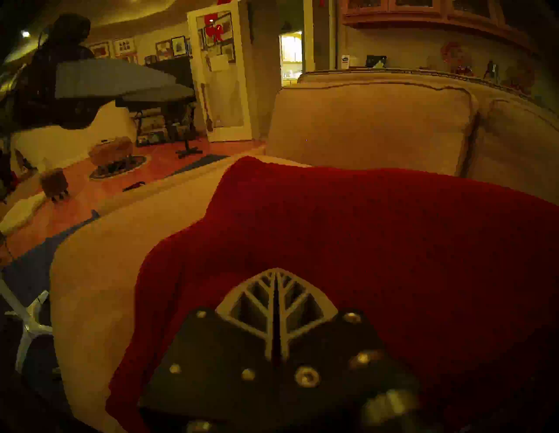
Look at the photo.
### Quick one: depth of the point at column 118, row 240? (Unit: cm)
35.7cm or so.

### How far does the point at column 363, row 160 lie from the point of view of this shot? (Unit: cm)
Roughly 52.8cm from the viewpoint.

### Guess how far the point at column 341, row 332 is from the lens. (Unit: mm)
I'd say 68mm.

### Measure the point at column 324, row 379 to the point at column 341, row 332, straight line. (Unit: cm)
I get 2.0cm.

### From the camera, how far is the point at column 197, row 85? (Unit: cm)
Close to 320.0cm.

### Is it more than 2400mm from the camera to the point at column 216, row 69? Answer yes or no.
yes

